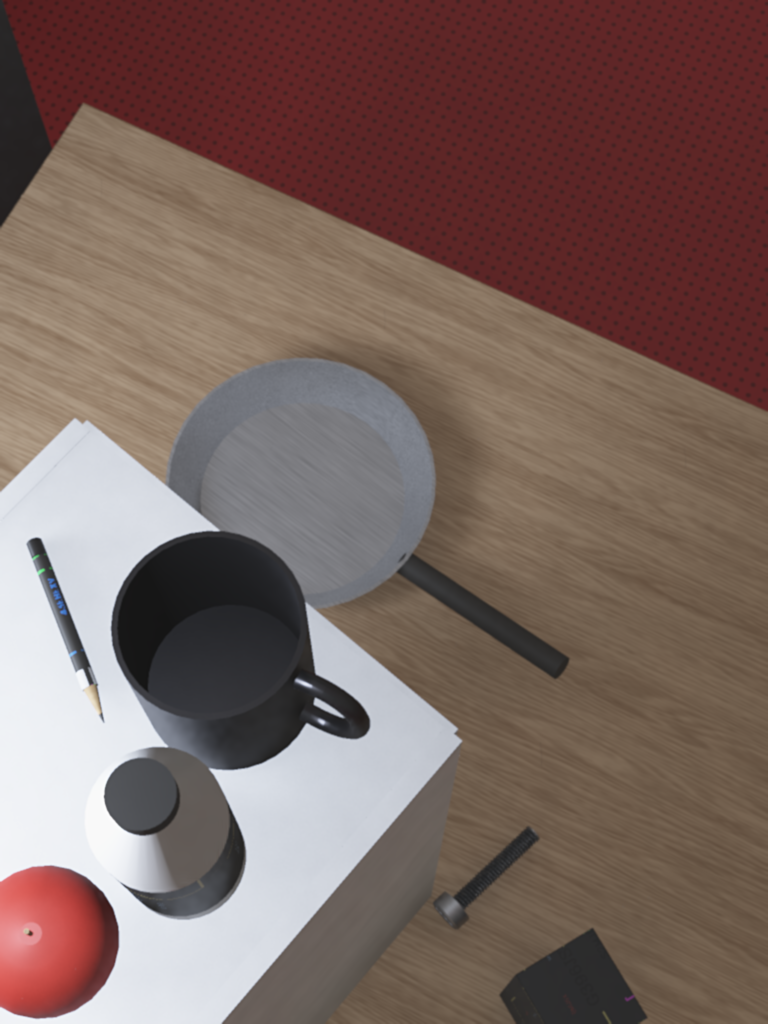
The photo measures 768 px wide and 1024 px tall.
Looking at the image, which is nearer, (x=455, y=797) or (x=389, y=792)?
(x=389, y=792)

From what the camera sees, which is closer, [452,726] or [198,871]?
[198,871]

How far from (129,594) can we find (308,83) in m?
1.823

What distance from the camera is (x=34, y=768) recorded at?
876 mm

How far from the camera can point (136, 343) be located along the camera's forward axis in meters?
1.622

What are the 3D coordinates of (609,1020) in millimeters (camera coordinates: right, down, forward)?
(161, 364, 1232)

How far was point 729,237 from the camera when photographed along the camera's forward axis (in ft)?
7.912

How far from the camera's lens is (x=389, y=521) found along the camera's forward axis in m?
1.557

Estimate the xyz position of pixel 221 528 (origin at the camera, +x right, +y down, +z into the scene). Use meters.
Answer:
(-0.147, 0.015, 1.555)

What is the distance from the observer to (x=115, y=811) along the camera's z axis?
699 millimetres

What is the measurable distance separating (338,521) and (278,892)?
0.725 meters

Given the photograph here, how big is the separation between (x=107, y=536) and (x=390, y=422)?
67.6 centimetres

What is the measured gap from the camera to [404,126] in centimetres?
247.3

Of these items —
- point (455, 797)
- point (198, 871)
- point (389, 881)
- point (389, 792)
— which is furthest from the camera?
point (455, 797)

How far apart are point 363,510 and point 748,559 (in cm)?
35.0

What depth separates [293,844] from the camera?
863 millimetres

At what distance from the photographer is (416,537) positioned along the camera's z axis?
1512 millimetres
